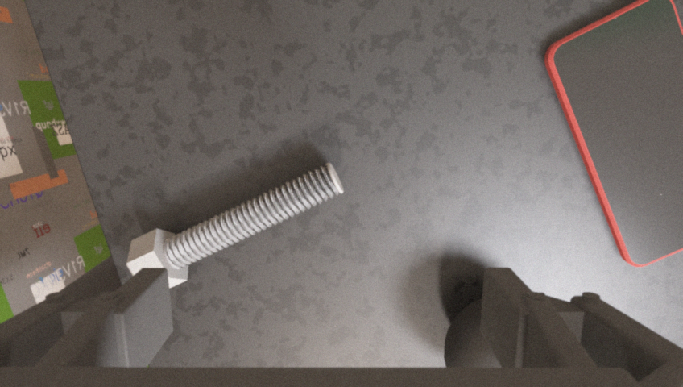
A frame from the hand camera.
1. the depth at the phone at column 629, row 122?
Its depth is about 25.3 cm.
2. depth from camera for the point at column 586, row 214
Estimated at 27.4 cm.
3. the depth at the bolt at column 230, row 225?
Approximately 25.5 cm.
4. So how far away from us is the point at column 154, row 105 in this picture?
I'd estimate 26.4 cm.
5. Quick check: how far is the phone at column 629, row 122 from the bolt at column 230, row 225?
Looks like 23.3 cm.
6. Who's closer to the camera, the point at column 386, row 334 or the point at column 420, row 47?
The point at column 420, row 47.
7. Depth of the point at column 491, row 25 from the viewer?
Roughly 25.1 cm from the viewpoint.
